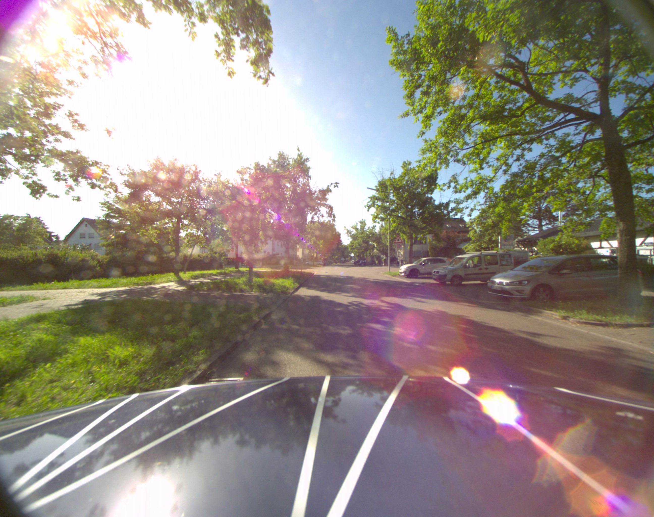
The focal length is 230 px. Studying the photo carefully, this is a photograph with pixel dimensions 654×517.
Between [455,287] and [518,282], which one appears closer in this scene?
[518,282]

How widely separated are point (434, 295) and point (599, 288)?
195 inches

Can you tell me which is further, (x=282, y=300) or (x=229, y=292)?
(x=229, y=292)

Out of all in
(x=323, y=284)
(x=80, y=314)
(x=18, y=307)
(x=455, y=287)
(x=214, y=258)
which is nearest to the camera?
(x=80, y=314)

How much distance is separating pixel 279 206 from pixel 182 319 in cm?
653

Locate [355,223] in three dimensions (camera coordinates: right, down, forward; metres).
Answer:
(6.85, -9.45, 57.67)

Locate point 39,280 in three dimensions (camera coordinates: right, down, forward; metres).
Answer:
(-19.07, 1.28, 15.17)

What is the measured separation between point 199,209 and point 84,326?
518 inches

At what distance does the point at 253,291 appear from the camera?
10.7 meters

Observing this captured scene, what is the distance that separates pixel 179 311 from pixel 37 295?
364 inches

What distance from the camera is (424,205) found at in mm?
18723

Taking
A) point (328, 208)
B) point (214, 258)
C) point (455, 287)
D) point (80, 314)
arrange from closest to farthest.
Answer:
1. point (80, 314)
2. point (455, 287)
3. point (328, 208)
4. point (214, 258)

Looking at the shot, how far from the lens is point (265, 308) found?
307 inches

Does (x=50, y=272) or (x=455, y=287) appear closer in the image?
(x=455, y=287)

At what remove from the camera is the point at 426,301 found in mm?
8872

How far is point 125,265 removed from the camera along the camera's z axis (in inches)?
847

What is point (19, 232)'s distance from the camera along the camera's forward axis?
58600 millimetres

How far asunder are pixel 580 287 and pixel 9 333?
14.6m

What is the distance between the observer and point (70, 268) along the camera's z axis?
17.0 metres

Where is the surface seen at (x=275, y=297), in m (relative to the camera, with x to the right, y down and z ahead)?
(-2.31, 1.58, 10.01)

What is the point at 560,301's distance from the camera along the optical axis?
7331mm

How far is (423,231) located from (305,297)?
13.9 meters

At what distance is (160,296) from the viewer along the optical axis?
9.40 metres
